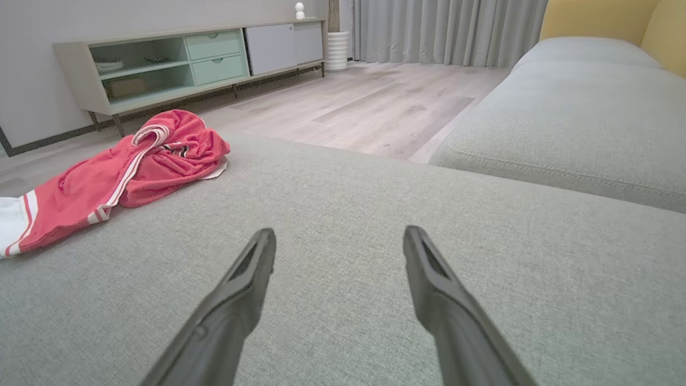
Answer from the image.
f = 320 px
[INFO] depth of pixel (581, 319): 0.19 metres
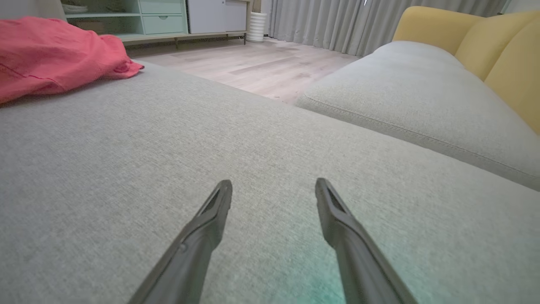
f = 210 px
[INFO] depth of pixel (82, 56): 0.27 metres
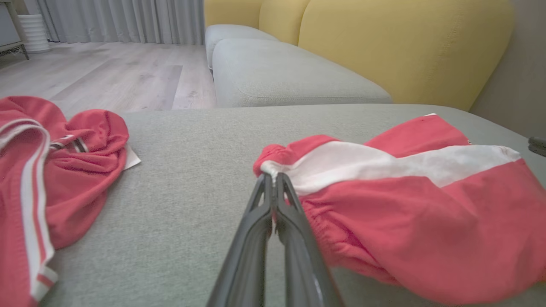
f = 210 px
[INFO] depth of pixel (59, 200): 0.15 metres
